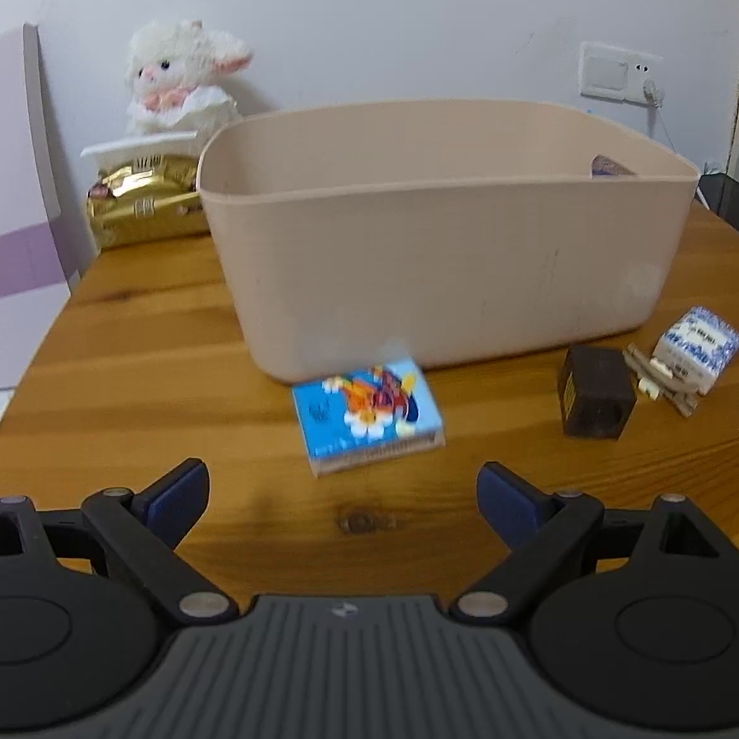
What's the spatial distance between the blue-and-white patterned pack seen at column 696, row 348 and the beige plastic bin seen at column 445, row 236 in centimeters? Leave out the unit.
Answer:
18.3
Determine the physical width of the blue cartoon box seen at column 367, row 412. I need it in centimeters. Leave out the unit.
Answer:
6.5
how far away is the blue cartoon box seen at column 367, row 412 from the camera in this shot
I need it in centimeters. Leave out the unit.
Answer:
22.4
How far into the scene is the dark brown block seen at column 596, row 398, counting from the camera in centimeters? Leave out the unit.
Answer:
20.7
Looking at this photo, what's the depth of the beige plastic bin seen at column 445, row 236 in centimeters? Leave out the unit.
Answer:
20.0
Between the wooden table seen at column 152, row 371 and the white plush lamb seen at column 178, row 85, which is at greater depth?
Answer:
white plush lamb
